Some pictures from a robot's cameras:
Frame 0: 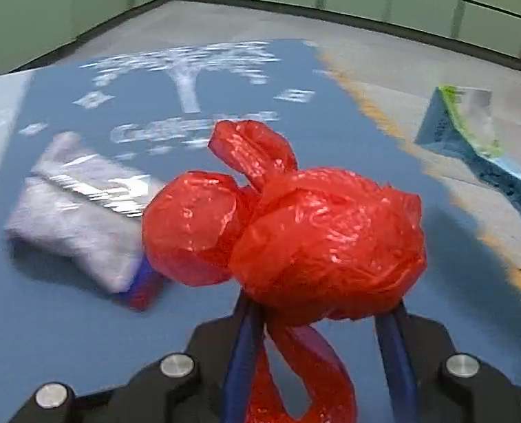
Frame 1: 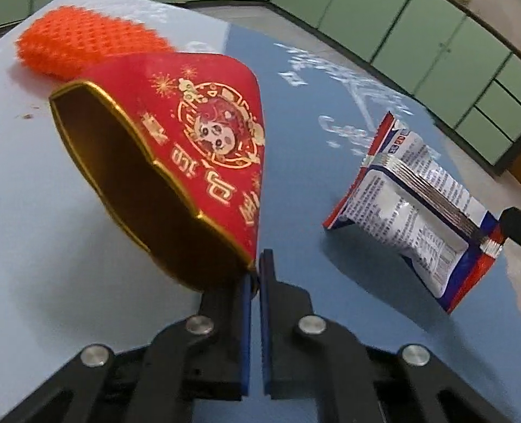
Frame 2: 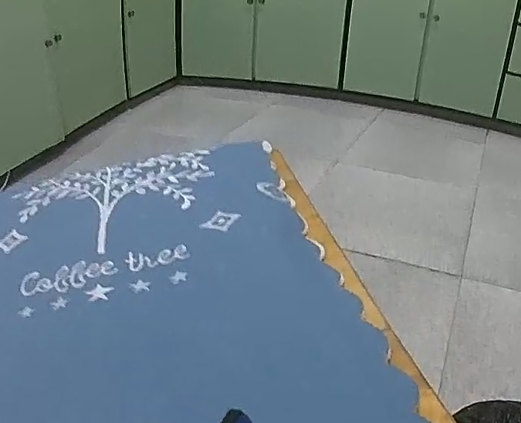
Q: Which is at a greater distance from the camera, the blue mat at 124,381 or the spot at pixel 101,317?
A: the spot at pixel 101,317
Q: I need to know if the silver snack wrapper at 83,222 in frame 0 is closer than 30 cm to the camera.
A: yes
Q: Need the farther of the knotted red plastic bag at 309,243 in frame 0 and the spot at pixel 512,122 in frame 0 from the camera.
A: the spot at pixel 512,122 in frame 0
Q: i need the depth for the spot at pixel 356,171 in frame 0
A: 30.3 cm
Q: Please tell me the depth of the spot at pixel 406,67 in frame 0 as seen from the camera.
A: 172.4 cm
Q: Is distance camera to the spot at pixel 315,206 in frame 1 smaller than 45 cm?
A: yes
